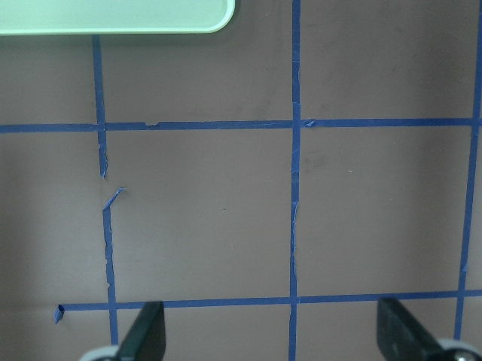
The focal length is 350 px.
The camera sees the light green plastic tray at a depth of 40.7 centimeters.
